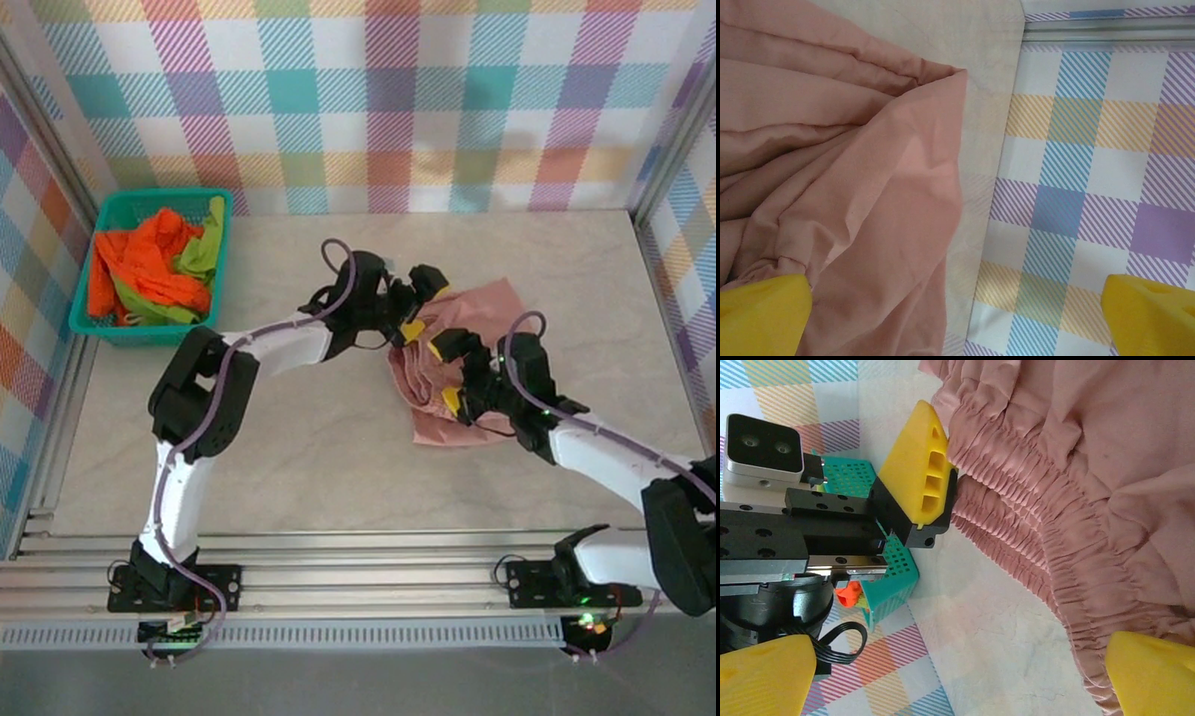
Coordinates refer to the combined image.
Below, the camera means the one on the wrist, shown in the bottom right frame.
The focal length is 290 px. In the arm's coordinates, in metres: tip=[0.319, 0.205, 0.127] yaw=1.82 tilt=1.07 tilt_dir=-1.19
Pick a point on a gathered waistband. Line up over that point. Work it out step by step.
Gathered waistband: at (1076, 472)
Going straight down, the gripper lands at: (1089, 585)
Offset right in the image ≈ -0.033 m
Offset up in the image ≈ 0.034 m
Image right, in the arm's axes = (cos(yaw), sin(yaw)) = (cos(1.82), sin(1.82)) = (-0.247, 0.969)
Image up, in the arm's axes = (-sin(yaw), cos(yaw)) = (-0.969, -0.247)
Move = offset right * image right + offset up * image up = -0.033 * (-0.247, 0.969) + 0.034 * (-0.969, -0.247) = (-0.025, -0.040) m
New position = tip + move = (0.319, 0.205) + (-0.025, -0.040) = (0.294, 0.165) m
Distance to move = sqrt((-0.025)^2 + (-0.040)^2) = 0.047 m
Already lined up (within 0.02 m)? 0.047 >= 0.02, so no
